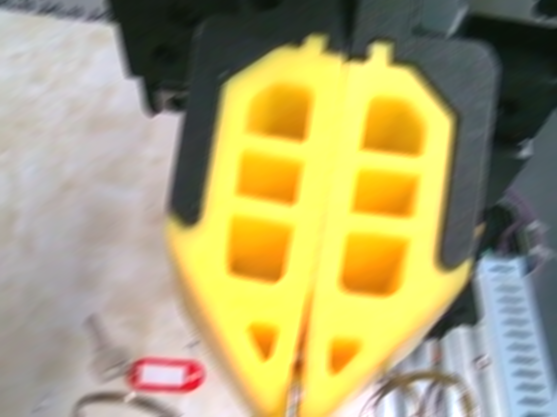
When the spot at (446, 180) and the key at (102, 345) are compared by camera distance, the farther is the key at (102, 345).
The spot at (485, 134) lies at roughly 9.8 cm from the camera.
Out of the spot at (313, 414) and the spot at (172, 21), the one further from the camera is the spot at (172, 21).
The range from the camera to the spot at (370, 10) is 10.4 cm.
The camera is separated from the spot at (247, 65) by 10.1 cm.
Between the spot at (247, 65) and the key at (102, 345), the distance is 32.7 cm.
